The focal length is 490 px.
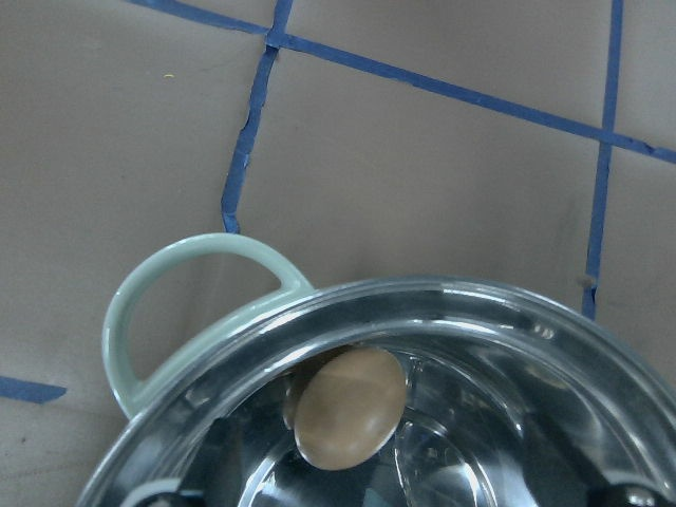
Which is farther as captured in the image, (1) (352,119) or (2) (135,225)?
(1) (352,119)

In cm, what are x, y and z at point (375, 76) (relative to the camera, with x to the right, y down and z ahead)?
(2.2, -11.7, 32.5)

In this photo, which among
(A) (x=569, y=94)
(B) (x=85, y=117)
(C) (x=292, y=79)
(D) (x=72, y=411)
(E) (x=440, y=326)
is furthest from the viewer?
(A) (x=569, y=94)

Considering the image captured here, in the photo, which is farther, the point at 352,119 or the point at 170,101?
the point at 352,119

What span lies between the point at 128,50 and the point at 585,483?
315mm

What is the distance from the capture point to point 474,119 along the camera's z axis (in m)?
0.333

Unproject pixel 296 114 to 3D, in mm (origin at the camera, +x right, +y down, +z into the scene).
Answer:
(-29, -87, 309)

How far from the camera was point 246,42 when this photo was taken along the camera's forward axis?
311mm

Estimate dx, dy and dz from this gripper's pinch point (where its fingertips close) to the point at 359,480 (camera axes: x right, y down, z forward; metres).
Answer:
(-0.003, 0.056, 0.085)

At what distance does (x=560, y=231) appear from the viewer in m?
0.330

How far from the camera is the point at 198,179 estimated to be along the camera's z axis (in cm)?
29.0

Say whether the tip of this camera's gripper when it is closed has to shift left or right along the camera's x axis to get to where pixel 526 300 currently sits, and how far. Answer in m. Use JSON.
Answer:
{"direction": "right", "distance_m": 0.053}

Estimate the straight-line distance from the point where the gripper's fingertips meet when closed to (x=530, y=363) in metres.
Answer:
0.066

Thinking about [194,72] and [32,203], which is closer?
[32,203]

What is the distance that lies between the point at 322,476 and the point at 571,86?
0.312 meters

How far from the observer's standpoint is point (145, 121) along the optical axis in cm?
29.0

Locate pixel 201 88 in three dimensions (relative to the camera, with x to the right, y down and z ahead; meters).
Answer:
(-0.087, -0.101, 0.300)

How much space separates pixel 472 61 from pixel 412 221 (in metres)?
0.126

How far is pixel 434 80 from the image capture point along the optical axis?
332 mm

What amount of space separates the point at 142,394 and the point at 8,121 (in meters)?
0.208

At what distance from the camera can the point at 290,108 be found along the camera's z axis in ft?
1.013

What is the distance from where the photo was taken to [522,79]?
0.347 m

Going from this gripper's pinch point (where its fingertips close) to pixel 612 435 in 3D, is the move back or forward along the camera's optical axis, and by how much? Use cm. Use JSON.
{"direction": "forward", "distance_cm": 2.7}

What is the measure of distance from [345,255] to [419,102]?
4.60 inches

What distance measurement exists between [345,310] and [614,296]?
24.8 centimetres

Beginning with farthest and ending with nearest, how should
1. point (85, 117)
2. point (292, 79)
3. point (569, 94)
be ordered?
point (569, 94) → point (292, 79) → point (85, 117)

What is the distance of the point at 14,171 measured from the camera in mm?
271
